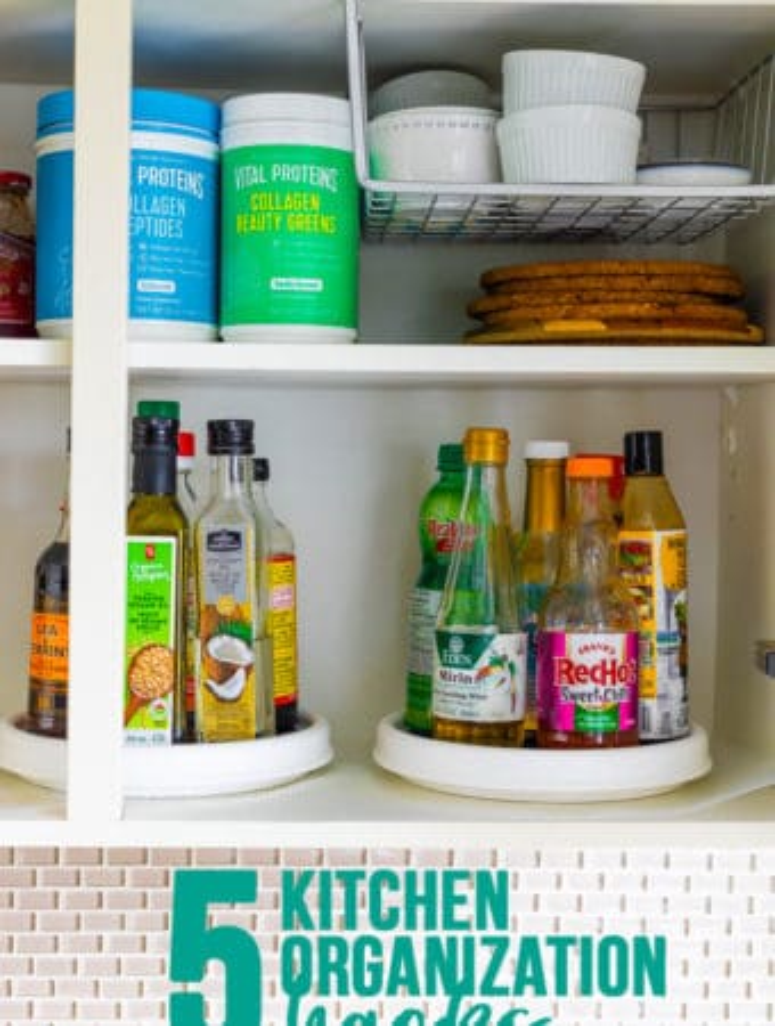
**what depth is the yellow label bottle near [655, 587] at
I need it in m.**
1.57m

**At what distance from the camera does the kikkoman mirin bottle near [482, 612] appear (m)?**
1.56m

**The bottle with black cap near [156, 589] is how far from the camera (m)?**
1.52m

**Guess how far the bottle with white label near [231, 596] is from the lens. I need it in m.**
1.54m

